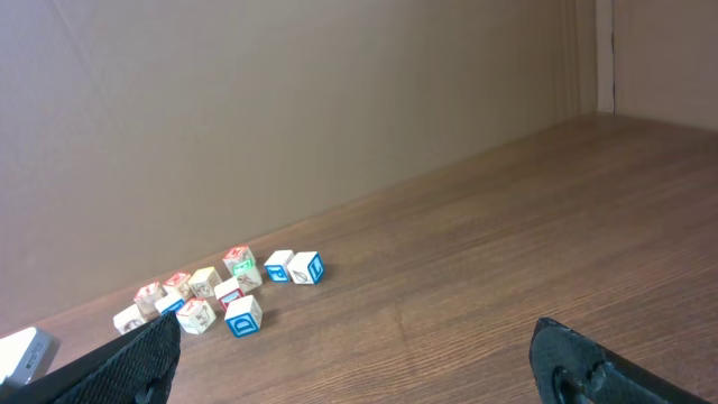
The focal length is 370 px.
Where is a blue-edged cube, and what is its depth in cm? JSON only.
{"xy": [242, 318], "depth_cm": 40.2}
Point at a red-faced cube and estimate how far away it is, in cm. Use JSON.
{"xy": [228, 291], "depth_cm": 45.0}
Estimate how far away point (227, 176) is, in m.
0.595
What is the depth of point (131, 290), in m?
0.615
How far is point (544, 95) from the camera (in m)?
0.638
